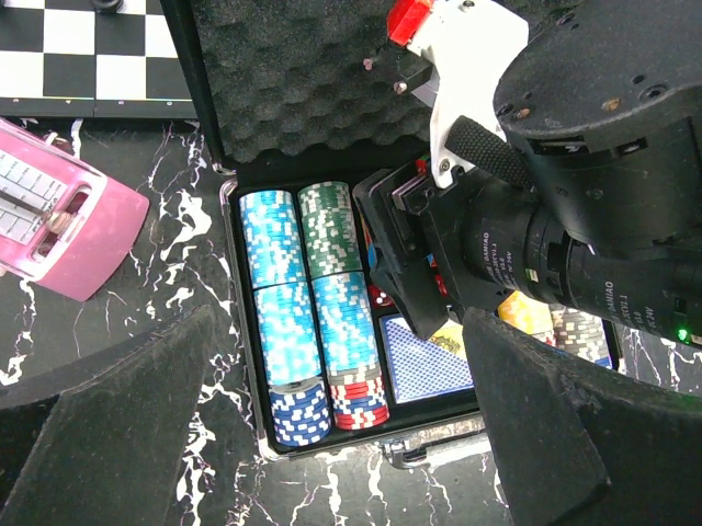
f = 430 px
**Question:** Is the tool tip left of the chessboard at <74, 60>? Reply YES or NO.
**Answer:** NO

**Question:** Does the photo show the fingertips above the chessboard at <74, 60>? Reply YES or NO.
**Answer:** NO

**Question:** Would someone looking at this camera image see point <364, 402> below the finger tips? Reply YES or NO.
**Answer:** YES

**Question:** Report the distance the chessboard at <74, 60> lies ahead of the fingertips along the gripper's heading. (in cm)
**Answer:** 24.4 cm

